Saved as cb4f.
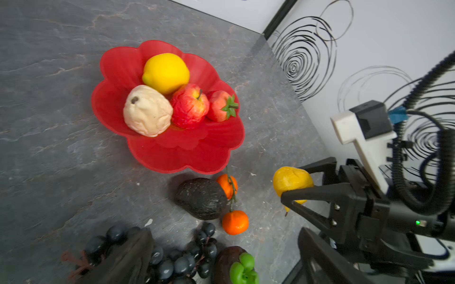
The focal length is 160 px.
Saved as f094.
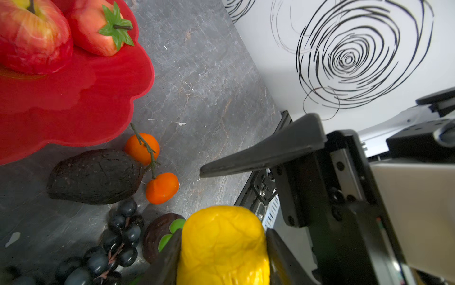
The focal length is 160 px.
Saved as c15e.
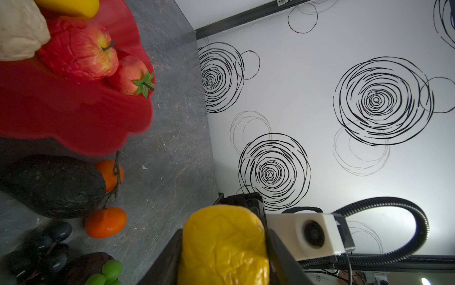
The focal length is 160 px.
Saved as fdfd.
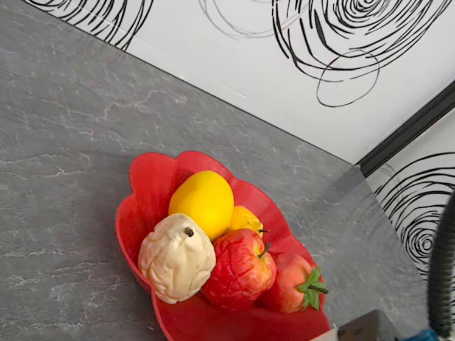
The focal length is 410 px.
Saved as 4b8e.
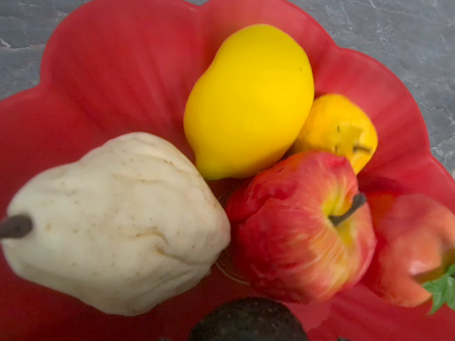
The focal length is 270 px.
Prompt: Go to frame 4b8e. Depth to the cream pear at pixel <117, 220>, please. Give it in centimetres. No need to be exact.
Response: 8

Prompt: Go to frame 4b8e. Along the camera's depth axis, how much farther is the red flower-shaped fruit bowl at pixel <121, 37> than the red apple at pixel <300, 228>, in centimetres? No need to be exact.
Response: 4

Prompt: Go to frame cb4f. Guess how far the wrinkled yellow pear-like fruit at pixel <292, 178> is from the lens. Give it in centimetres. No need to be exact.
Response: 22

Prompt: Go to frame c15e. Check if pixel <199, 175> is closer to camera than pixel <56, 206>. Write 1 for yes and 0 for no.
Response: 0

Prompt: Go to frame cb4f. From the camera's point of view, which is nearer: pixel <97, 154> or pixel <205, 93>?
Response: pixel <97, 154>

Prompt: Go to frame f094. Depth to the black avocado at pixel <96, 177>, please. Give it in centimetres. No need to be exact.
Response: 15

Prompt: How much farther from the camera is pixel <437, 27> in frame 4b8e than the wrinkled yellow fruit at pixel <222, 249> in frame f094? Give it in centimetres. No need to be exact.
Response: 24

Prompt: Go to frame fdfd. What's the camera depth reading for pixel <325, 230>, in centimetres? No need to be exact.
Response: 67

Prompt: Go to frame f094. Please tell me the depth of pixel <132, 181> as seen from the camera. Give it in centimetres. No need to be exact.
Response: 17

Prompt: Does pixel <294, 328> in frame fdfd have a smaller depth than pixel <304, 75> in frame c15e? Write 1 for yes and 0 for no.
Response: 1

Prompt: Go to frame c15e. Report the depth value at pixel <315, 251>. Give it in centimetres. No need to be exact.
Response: 14

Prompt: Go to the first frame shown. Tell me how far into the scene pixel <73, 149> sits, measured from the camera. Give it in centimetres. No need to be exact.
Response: 21

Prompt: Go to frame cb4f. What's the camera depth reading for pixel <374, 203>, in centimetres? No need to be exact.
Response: 16

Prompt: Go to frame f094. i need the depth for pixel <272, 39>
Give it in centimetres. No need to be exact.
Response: 57

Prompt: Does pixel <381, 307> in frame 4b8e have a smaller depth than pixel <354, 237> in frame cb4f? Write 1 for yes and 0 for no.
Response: 1

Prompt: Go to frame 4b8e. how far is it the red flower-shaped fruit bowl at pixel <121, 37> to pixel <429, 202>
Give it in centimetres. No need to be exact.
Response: 17

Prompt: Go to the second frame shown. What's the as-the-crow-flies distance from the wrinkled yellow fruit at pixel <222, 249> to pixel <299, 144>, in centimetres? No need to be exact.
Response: 7

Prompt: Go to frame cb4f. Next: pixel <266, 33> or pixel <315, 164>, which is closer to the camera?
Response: pixel <315, 164>

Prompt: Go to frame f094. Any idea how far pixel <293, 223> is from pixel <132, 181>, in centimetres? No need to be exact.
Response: 17

